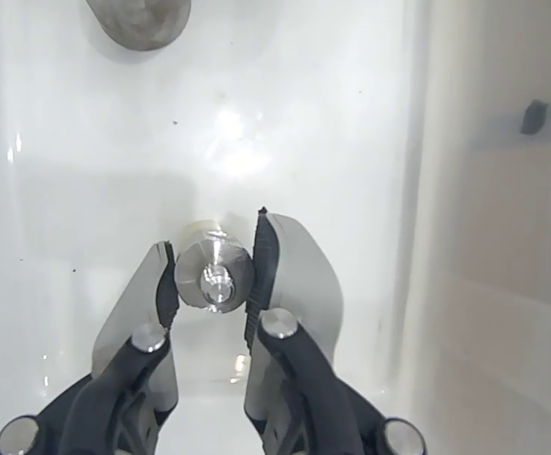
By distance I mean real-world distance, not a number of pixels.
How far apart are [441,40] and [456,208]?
0.227 feet

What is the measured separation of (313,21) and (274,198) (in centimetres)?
7.3

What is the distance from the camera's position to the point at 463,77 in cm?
14.2

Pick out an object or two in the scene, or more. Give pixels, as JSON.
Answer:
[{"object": "small shiny metal stud", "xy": [213, 284]}]

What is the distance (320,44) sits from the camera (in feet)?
0.494

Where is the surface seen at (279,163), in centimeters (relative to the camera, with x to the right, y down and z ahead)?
(0.1, -2.7, 15.4)

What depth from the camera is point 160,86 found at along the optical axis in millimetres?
140

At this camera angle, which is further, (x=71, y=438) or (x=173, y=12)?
(x=173, y=12)

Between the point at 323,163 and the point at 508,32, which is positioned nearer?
the point at 508,32

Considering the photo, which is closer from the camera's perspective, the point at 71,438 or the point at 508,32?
the point at 71,438

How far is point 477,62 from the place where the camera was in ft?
0.443

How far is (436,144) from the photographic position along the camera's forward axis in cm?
15.8

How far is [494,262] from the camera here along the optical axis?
0.127 metres

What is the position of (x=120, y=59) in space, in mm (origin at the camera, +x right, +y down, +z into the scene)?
(-62, -67, 136)

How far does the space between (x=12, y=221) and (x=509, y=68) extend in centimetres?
19.1

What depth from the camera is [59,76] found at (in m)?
0.132

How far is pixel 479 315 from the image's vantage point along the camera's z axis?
134mm

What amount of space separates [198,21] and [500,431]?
186 mm
